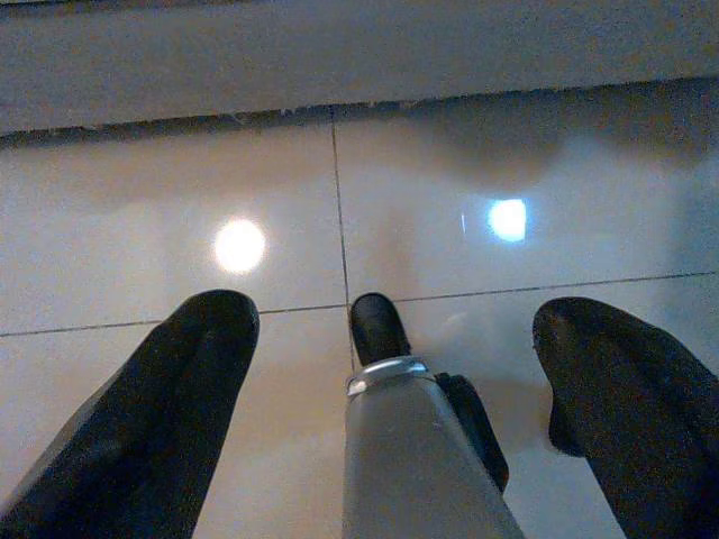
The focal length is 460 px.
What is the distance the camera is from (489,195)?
24.06 inches

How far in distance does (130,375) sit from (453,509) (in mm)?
125

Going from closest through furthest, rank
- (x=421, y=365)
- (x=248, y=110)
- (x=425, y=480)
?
(x=425, y=480) → (x=421, y=365) → (x=248, y=110)

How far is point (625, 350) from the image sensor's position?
0.076 meters

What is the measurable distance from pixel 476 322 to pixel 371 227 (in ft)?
0.629

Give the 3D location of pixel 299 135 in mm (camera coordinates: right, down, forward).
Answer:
(-86, -179, 607)

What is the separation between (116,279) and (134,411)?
2.050 feet

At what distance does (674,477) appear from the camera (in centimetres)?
6.4

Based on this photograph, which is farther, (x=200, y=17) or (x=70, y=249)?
(x=70, y=249)

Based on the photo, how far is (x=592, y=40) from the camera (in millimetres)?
432

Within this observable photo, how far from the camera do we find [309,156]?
608 mm

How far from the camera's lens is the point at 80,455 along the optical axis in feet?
0.187

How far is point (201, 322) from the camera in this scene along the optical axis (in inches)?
3.23

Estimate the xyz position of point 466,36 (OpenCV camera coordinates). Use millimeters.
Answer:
(93, -211, 410)

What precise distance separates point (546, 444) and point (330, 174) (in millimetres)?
458

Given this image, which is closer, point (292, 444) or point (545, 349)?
point (545, 349)

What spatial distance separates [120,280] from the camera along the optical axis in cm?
60.9

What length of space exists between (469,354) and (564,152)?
301 millimetres

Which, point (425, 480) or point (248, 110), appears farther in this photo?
point (248, 110)

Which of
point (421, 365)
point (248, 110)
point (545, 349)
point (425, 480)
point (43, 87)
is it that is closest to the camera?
point (545, 349)

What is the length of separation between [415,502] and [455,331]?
467 millimetres

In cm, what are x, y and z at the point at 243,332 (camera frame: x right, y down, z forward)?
(-2.4, 1.3, 9.1)

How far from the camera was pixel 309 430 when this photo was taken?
62.1 centimetres
